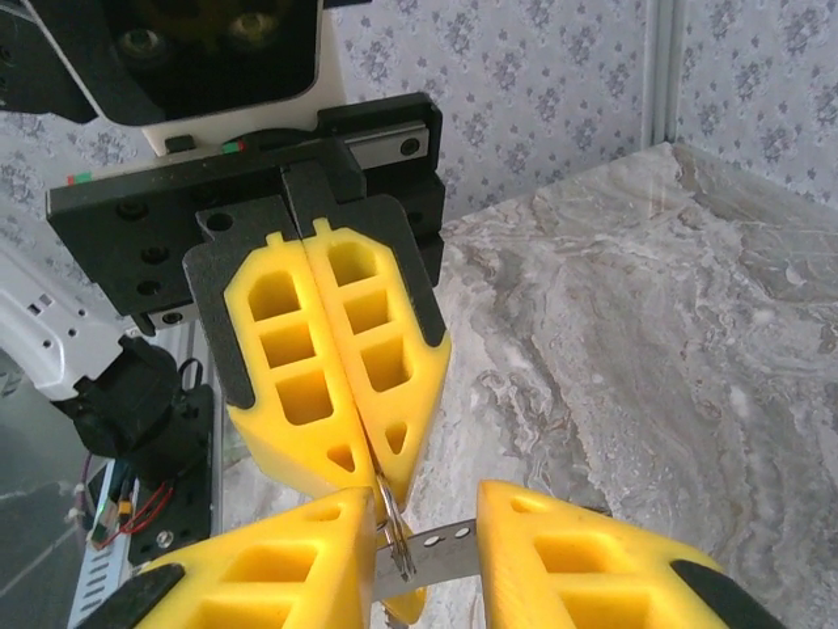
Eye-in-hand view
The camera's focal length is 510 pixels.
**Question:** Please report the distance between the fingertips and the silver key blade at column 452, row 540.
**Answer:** Around 1.9 centimeters

